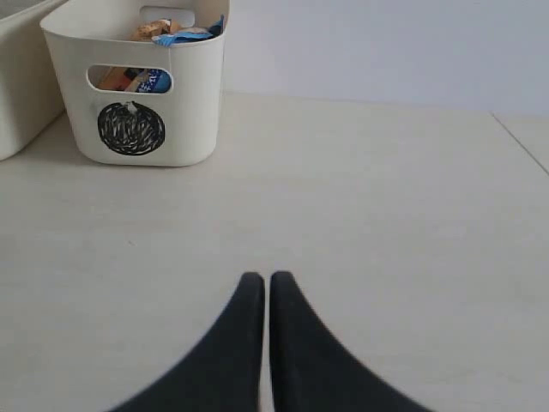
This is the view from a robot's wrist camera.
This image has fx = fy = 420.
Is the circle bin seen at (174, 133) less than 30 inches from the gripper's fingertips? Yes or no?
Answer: Yes.
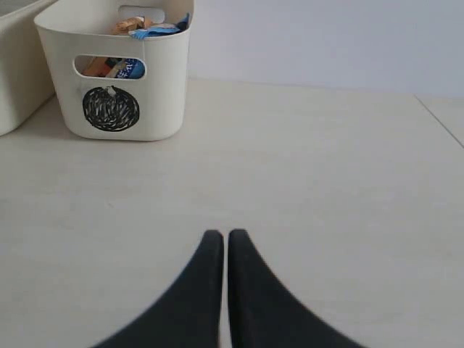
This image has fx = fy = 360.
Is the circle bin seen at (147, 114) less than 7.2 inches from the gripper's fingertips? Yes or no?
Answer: No.
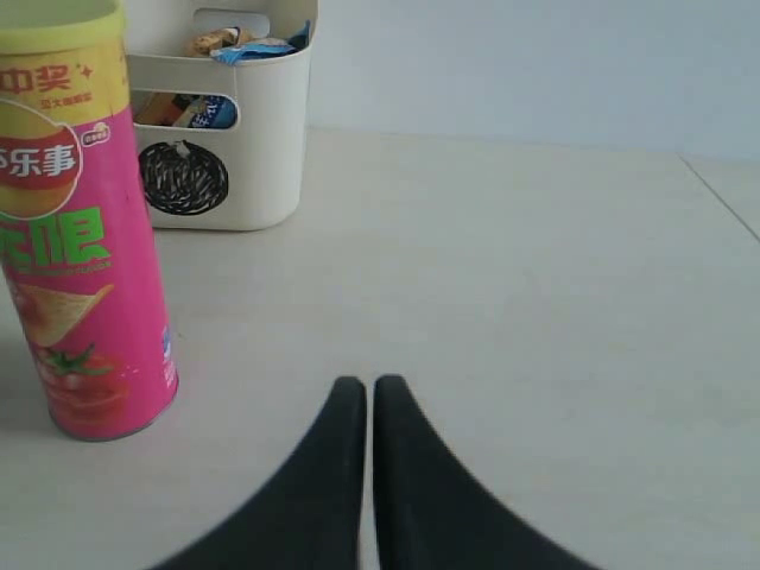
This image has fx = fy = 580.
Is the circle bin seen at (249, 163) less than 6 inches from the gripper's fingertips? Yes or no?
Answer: No.
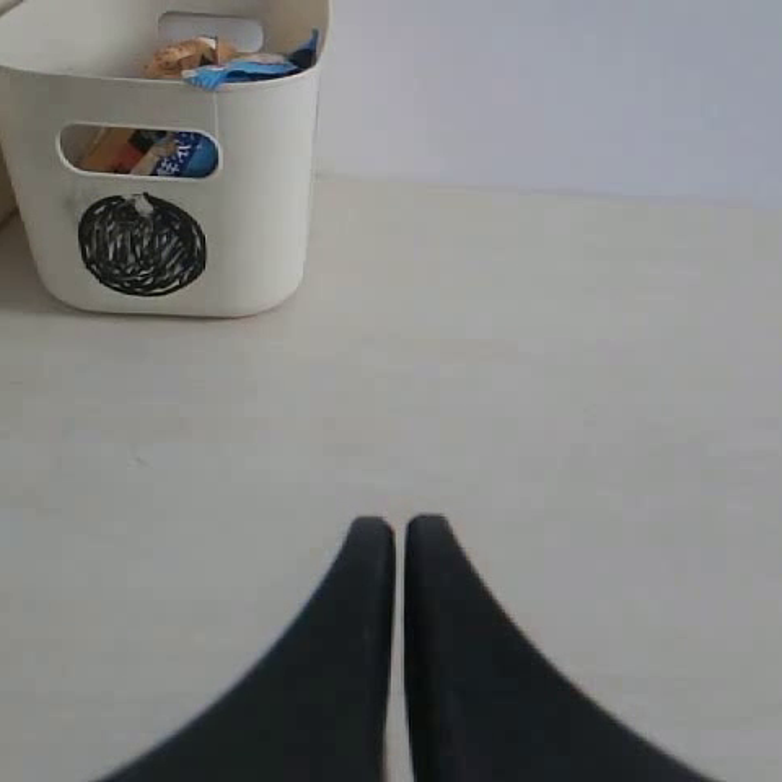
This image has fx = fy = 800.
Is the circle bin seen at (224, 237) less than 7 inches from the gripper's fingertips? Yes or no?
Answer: No.
